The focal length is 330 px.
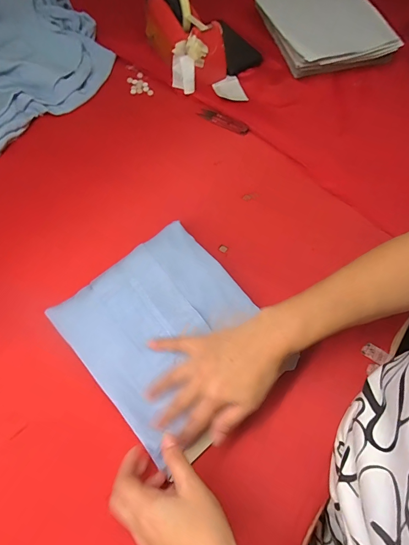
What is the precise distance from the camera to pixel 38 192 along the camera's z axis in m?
0.535

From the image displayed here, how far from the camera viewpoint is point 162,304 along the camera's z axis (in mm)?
393

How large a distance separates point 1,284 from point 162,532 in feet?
1.239

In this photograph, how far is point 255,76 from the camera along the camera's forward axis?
2.103 feet

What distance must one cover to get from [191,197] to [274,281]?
19.4cm

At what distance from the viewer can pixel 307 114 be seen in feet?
1.976

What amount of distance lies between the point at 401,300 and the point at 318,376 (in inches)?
5.30

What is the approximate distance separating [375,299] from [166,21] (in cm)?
62.8

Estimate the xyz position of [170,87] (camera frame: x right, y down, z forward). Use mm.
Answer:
(-62, -347, 622)

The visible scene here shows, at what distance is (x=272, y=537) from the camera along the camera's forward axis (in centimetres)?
32.5

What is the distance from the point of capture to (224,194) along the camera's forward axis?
1.748ft

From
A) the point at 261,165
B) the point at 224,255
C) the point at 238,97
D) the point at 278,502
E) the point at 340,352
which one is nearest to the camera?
the point at 278,502

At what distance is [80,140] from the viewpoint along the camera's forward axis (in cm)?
58.9

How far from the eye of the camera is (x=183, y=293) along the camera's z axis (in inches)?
15.72

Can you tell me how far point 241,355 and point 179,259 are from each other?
156 millimetres

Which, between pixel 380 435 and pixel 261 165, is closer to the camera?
pixel 380 435

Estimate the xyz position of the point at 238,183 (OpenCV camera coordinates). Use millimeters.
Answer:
(57, -146, 535)

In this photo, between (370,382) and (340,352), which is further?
(340,352)

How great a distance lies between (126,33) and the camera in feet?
2.332

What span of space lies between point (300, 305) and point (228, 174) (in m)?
0.299

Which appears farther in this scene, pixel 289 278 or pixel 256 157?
pixel 256 157

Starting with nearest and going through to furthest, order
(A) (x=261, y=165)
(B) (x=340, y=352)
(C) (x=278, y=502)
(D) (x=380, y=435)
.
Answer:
1. (D) (x=380, y=435)
2. (C) (x=278, y=502)
3. (B) (x=340, y=352)
4. (A) (x=261, y=165)

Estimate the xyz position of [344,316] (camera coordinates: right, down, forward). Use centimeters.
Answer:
(14.0, 4.4, 31.8)
